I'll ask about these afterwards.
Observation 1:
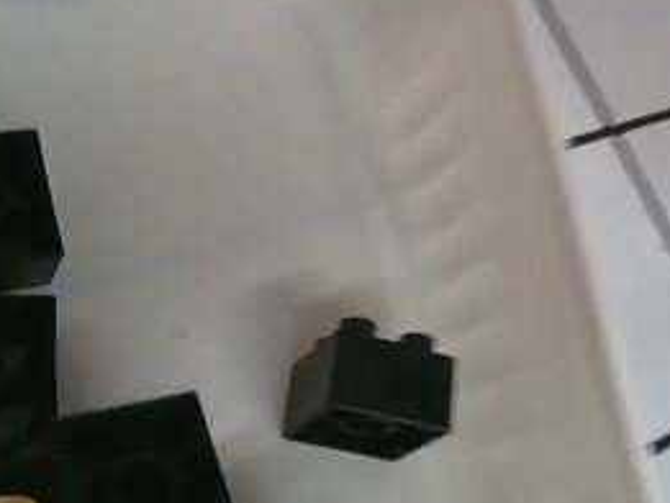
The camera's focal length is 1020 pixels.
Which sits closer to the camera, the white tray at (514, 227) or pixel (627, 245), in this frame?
the white tray at (514, 227)
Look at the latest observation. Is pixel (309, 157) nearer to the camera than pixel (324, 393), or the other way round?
pixel (324, 393)
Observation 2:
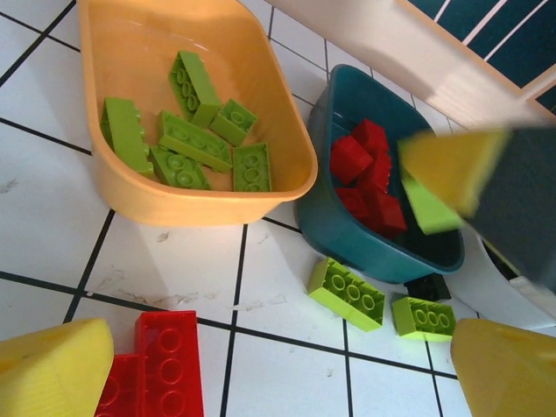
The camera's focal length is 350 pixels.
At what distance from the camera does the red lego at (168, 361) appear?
18.6 cm
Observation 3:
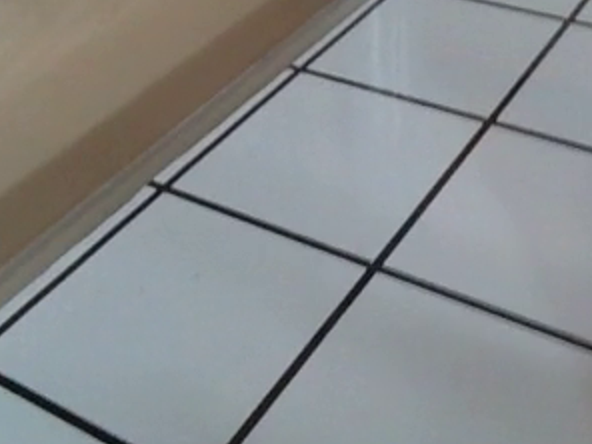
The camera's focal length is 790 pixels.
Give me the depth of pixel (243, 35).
46.7 cm
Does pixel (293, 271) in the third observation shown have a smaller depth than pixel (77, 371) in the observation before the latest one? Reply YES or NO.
NO
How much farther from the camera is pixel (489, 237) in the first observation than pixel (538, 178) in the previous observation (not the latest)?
15.3 cm
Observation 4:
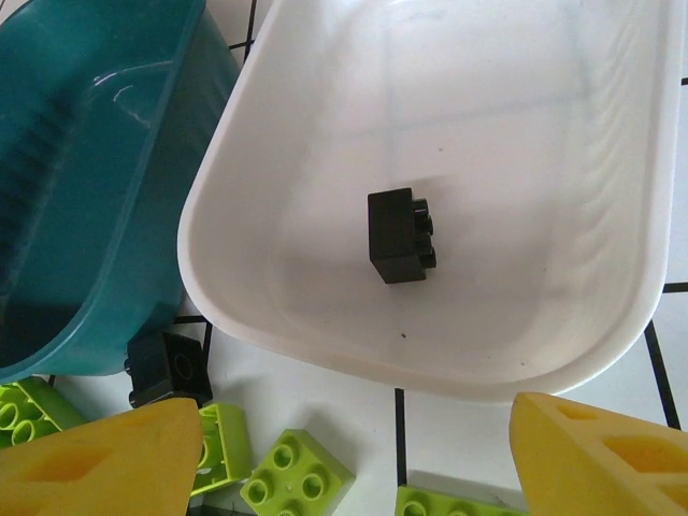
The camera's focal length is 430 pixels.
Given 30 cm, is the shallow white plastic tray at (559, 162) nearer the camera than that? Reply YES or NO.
YES
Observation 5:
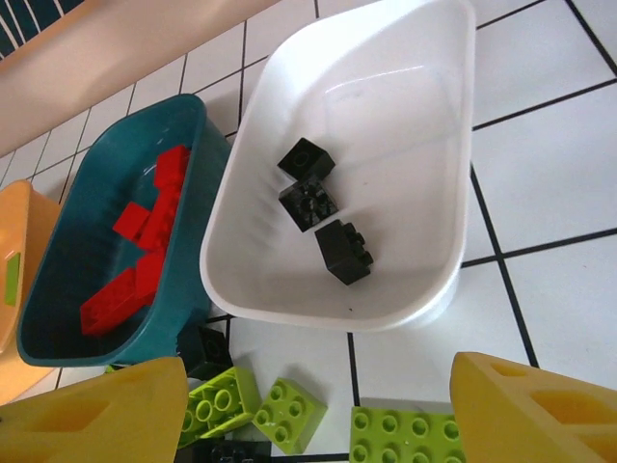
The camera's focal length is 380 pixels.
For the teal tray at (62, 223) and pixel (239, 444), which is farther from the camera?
the teal tray at (62, 223)
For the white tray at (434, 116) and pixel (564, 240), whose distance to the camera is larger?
the white tray at (434, 116)
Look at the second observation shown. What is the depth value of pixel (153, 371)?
18.0 cm
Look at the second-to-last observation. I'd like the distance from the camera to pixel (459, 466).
16.6 cm
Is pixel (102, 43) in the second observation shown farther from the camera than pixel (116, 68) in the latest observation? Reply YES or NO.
NO
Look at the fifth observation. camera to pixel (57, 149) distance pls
59.5 cm
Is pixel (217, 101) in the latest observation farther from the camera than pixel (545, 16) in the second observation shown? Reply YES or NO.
NO
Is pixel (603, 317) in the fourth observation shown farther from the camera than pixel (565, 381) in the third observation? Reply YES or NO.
NO
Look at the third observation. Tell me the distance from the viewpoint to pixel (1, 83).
34.9 cm
